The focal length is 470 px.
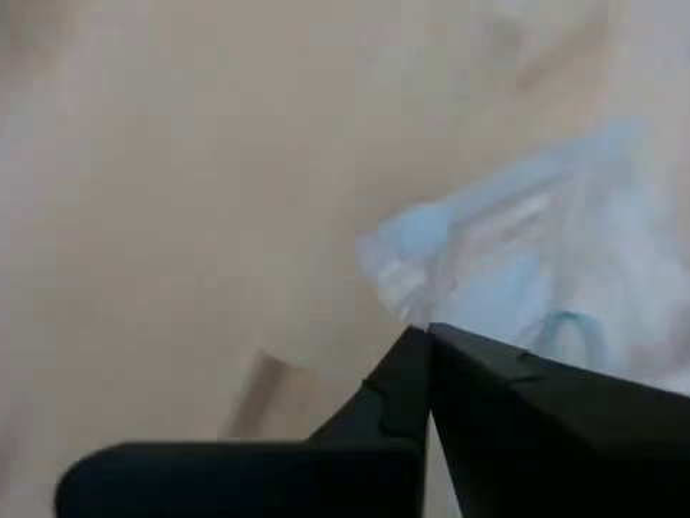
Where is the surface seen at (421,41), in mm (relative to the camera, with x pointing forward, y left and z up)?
(170, -28, 80)

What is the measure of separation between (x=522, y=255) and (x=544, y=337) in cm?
3.1

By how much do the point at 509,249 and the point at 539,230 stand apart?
1.6 cm

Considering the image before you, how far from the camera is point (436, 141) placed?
165 millimetres

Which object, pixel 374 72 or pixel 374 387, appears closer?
pixel 374 387

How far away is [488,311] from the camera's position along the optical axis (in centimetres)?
16.0

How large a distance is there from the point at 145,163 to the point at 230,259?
0.037 metres

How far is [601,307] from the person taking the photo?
6.82 inches

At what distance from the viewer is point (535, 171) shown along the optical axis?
0.573 ft

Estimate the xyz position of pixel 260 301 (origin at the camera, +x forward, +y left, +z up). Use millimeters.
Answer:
(142, 25, -13)

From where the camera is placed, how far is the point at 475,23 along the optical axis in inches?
6.99

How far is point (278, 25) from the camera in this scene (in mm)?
157

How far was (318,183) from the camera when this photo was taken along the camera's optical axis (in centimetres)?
15.2

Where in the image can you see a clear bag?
(594, 246)

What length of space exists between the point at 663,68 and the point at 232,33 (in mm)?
188

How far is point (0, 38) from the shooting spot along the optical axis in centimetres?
13.6

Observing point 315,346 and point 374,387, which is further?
point 315,346

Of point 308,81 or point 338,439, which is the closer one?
point 338,439
